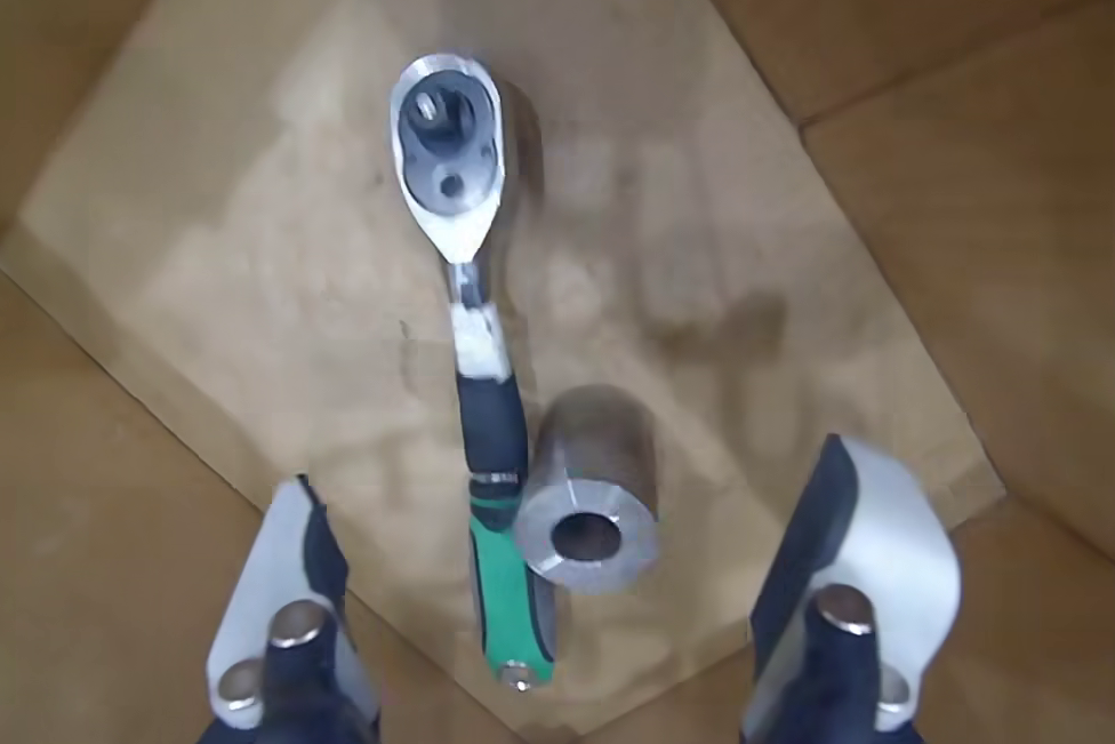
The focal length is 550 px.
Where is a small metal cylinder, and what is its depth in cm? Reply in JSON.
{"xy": [587, 508], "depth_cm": 14.7}
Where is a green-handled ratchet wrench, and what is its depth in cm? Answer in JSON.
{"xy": [446, 110], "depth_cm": 12.9}
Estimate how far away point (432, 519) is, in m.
0.205
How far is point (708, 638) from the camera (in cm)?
22.1
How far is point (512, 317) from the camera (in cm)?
17.4
